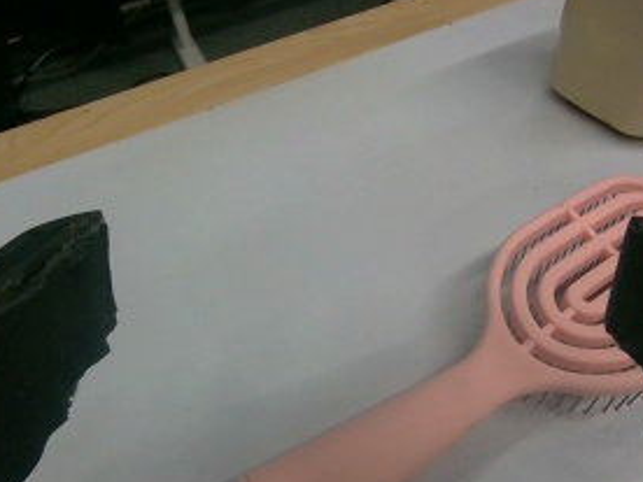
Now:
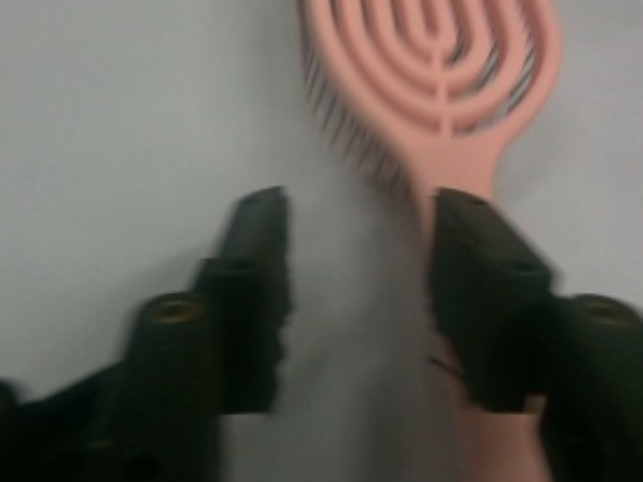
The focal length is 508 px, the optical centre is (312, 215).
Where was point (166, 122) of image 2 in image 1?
[305, 335]
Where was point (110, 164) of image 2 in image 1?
[269, 370]
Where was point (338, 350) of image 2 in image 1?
out of view
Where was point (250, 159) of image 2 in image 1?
[371, 363]
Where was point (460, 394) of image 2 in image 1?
out of view
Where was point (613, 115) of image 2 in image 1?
out of view
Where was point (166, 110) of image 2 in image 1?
[304, 325]
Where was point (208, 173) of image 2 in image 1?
[341, 375]
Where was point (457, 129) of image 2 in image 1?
[526, 344]
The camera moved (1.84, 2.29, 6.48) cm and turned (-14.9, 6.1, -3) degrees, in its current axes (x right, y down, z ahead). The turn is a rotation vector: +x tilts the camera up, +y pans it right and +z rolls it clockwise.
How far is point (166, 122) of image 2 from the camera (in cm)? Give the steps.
Same point in image 1: (305, 335)
Lens distortion: small
Corrected for the turn = (305, 335) rotated by (14.9, -6.1, 3) degrees = (249, 199)
Shift in x = 249 - 166 = 83 px
Pixels from centre = 249 - 312 = -63 px
Depth = (focal length * move right - pixels from centre * move ahead) / shift = (508 * 1.84 - (-63) * 6.48) / 83 = (934.72 - (-408.24)) / 83 = 1342.96 / 83 = 16.2 cm
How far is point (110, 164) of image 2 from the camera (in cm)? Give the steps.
Same point in image 1: (269, 370)
Lens distortion: small
Corrected for the turn = (269, 370) rotated by (14.9, -6.1, 3) degrees = (212, 231)
Shift in x = 212 - 110 = 102 px
Pixels from centre = 212 - 312 = -100 px
Depth = (focal length * move right - pixels from centre * move ahead) / shift = (508 * 1.84 - (-100) * 6.48) / 102 = (934.72 - (-648)) / 102 = 1582.72 / 102 = 15.5 cm
